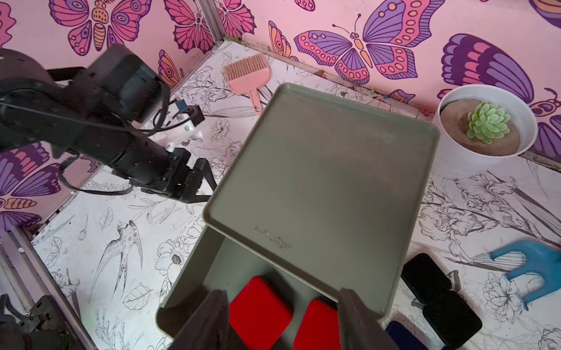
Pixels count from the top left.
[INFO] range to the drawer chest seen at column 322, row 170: 260 millimeters.
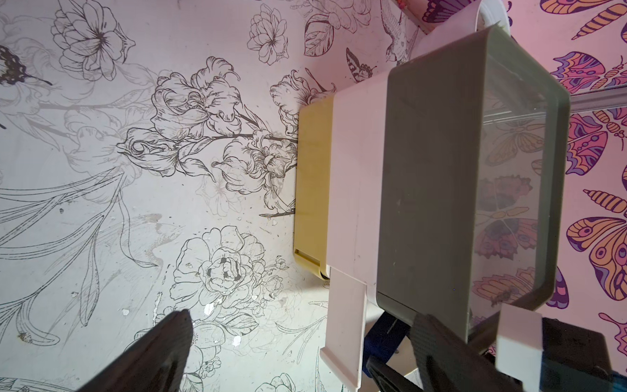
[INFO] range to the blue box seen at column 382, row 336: 238 millimeters.
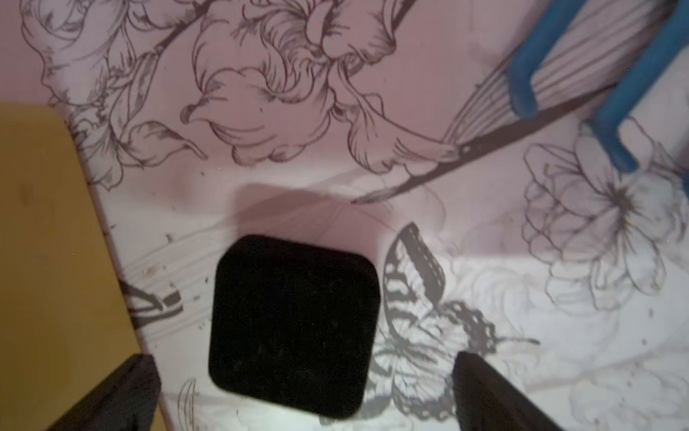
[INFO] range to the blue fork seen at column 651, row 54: 110 millimeters.
